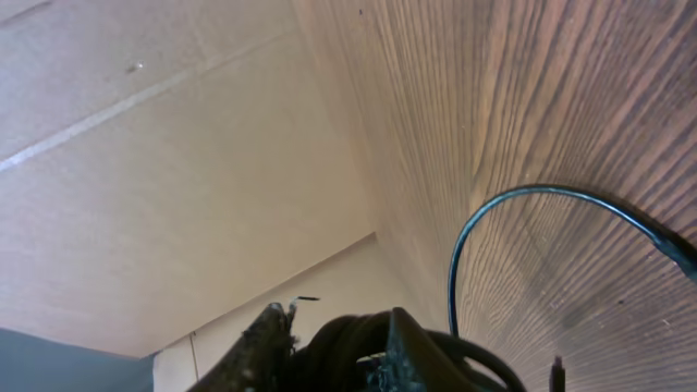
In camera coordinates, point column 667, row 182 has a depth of 13 cm.
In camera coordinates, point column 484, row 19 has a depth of 17 cm.
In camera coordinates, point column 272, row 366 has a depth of 7 cm.
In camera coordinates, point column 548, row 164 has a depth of 18 cm.
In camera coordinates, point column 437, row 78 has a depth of 24 cm.
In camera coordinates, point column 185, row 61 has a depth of 48 cm.
